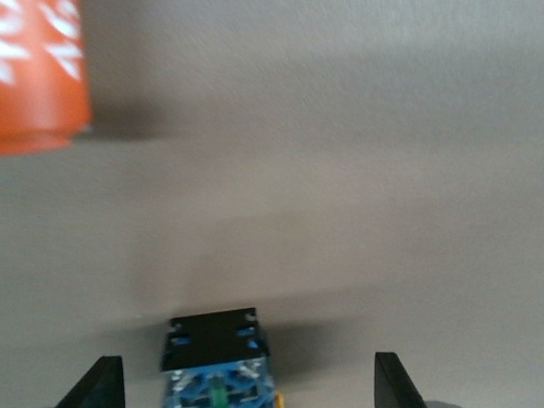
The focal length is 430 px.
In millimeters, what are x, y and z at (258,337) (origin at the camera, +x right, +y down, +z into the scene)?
(-4, 46, 146)

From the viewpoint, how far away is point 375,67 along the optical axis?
135 millimetres

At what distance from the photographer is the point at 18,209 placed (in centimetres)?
13.6

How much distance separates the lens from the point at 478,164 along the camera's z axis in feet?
0.497

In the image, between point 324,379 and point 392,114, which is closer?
point 392,114

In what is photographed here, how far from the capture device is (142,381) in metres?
0.165

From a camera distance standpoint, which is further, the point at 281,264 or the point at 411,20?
the point at 281,264

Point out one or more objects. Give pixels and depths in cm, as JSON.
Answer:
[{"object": "button", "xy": [219, 396], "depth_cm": 14.0}, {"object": "crowding orange cylinder", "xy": [1, 45], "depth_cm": 8.7}]

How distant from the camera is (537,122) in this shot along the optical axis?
149 millimetres

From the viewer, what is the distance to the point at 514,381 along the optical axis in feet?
0.625

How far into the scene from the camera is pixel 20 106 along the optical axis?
0.092 m

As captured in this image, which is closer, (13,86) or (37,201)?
(13,86)

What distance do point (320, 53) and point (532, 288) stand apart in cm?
13.1

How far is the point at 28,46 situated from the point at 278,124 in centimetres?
7.2

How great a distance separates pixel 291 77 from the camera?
0.436 ft

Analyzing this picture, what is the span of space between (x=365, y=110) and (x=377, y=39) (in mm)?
22

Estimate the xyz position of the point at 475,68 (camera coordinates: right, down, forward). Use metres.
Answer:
(0.068, -0.045, 0.139)

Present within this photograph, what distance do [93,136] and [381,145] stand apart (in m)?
0.093
